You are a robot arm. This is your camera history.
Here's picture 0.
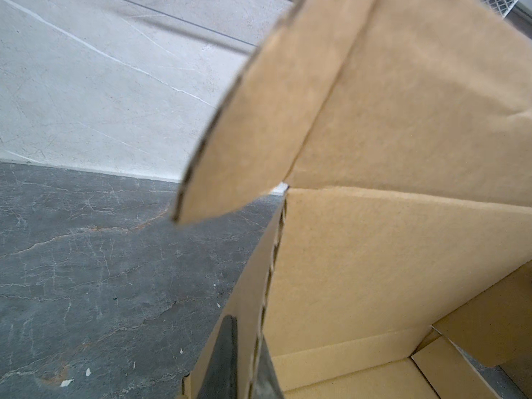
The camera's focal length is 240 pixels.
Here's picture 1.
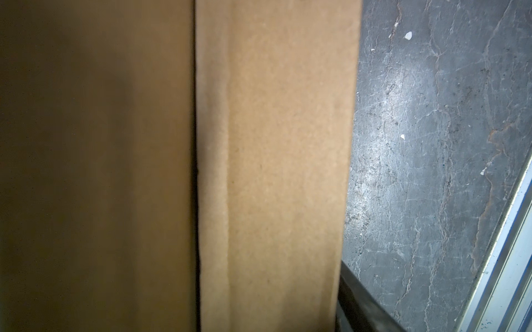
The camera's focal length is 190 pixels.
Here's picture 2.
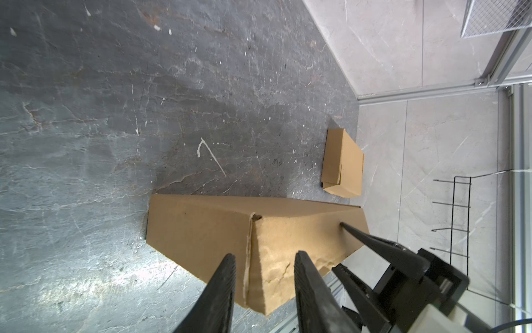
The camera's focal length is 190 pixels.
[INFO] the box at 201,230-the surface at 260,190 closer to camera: the box at 201,230
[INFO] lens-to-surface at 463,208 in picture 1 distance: 20.7 centimeters
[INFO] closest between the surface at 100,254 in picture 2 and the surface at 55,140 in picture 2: the surface at 55,140 in picture 2
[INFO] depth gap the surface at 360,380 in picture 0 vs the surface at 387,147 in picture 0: 20.3 centimeters
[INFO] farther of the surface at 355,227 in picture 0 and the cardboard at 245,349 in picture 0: the surface at 355,227 in picture 0
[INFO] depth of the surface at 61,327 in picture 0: 19.5 centimeters
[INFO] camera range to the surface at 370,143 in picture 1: 21.0 centimeters
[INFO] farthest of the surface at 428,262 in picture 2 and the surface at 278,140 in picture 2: the surface at 278,140 in picture 2
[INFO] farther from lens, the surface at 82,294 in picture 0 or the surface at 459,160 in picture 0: the surface at 82,294 in picture 0
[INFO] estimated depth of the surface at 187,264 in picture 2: 15.3 centimeters
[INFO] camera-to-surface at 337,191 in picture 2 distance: 60.4 centimeters
